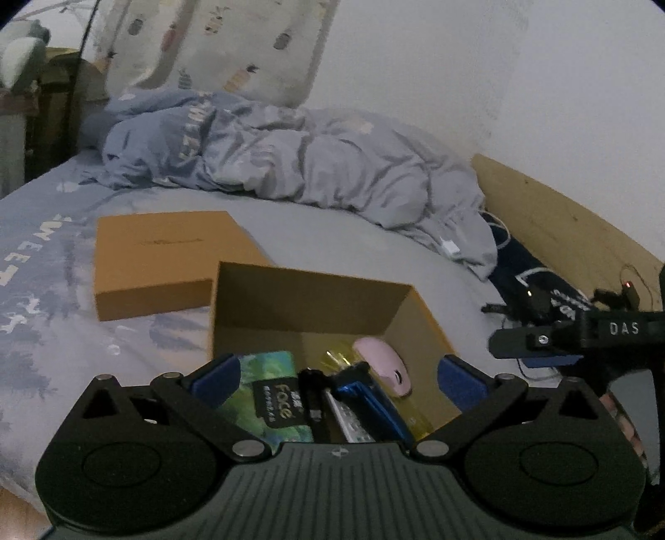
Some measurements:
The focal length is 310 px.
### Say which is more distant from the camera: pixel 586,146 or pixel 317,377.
It's pixel 586,146.

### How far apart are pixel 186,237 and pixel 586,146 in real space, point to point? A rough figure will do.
I get 56 inches.

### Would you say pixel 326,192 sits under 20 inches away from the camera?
no

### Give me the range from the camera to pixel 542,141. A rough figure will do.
Around 45 inches.

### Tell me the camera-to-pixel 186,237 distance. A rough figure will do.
That's 19 inches.

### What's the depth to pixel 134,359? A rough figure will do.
12 inches.

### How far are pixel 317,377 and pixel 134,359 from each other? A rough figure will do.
I'd say 9 inches.

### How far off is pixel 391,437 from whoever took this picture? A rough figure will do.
Maybe 13 inches.

